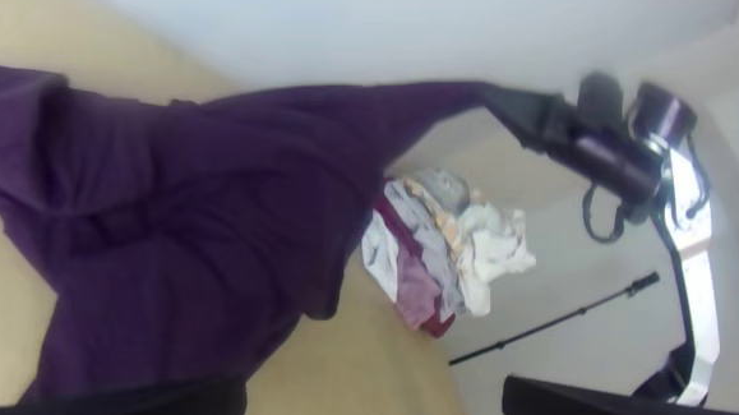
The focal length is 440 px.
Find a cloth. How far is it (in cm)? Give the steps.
Position in the image: (410, 210)
Endpoints: (398, 180), (457, 312)
Span in pixels = √((457 − 398)² + (312 − 180)²) = 145 px
Real span ≈ 25.9 cm
Depth = focal length × real span ÷ span in pixels = 440 × 25.9 ÷ 145 = 78.6 cm
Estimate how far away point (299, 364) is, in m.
0.445
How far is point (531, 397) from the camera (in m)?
0.091
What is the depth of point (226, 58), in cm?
63.1
